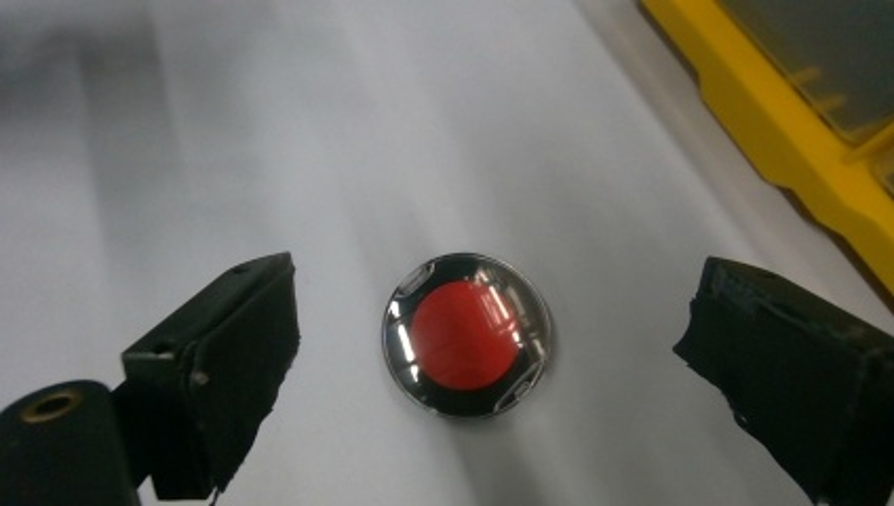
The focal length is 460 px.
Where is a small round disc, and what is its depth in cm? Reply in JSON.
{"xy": [464, 336], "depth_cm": 16.7}
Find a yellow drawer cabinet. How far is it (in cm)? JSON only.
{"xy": [802, 117], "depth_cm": 17.4}
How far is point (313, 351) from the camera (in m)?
0.176
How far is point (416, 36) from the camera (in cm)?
23.3
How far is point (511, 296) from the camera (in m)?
0.171
